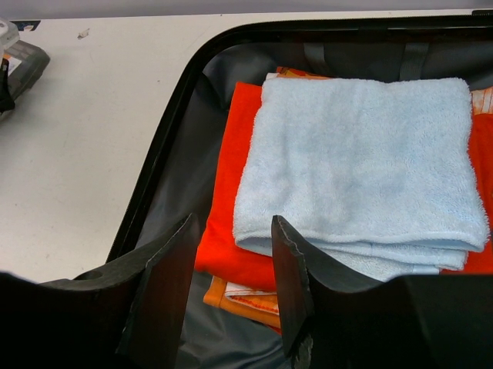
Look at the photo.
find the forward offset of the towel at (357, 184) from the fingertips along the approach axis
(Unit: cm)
Around 7.3cm
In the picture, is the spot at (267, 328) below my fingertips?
Yes
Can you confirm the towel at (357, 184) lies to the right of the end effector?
Yes
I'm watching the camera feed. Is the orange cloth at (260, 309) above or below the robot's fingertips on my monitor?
Below
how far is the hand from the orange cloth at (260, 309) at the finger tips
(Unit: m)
Around 0.139m
